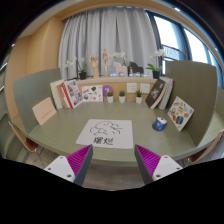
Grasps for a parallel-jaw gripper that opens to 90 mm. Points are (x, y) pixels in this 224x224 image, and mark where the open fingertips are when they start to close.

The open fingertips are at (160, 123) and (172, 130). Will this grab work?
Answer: No

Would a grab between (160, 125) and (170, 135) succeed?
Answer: No

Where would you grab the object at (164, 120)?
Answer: [[154, 121], [163, 130]]

